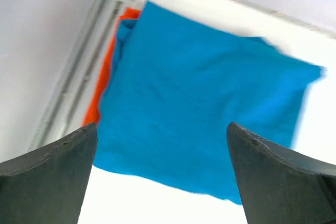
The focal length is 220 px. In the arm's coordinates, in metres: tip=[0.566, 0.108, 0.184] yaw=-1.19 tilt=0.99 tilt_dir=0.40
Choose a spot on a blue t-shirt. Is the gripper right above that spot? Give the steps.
Blue t-shirt: pixel (201, 106)
Where the gripper would land: (166, 129)
Gap right in the image: about 0.047 m
Gap up in the image: about 0.028 m
Image right, in the arm's axes = (cos(yaw), sin(yaw)) = (cos(-1.19), sin(-1.19)) = (0.372, -0.928)
Image up, in the arm's axes = (-sin(yaw), cos(yaw)) = (0.928, 0.372)
Move = gap right * image right + gap up * image up = 0.047 * (0.372, -0.928) + 0.028 * (0.928, 0.372) = (0.043, -0.033) m
New position = tip + move = (0.566, 0.108) + (0.043, -0.033) = (0.609, 0.075) m
Length of the move = sqrt(0.043^2 + (-0.033)^2) = 0.054 m
Lined up (within 0.02 m)? 0.054 >= 0.02, so no
